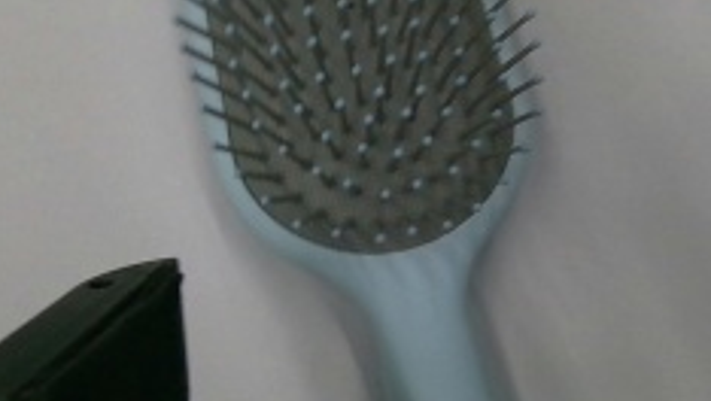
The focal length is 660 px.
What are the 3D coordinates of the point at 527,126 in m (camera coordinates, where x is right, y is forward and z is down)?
(0.042, 0.158, -0.018)

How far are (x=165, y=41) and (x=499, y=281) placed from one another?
100 millimetres

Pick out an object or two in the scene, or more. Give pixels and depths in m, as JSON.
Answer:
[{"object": "hairbrush", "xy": [375, 156], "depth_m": 0.138}]

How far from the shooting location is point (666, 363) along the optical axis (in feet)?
0.476

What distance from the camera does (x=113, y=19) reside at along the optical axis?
0.564 ft

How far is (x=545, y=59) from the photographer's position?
0.540 feet

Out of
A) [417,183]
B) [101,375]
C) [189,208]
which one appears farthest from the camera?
[189,208]

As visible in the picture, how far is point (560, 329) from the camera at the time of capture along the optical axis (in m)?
0.148

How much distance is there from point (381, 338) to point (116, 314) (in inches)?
3.08

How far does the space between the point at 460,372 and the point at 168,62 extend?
0.102 meters

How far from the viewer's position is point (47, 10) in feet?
0.569

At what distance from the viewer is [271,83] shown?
0.142m

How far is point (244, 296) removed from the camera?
15.4 centimetres

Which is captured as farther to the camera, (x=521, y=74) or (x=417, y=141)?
(x=521, y=74)

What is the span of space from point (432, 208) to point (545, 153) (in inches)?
1.57

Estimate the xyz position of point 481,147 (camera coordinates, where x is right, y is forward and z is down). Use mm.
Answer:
(27, 139, -11)

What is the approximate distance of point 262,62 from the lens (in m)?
0.142

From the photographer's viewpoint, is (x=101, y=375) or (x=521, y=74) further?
(x=521, y=74)
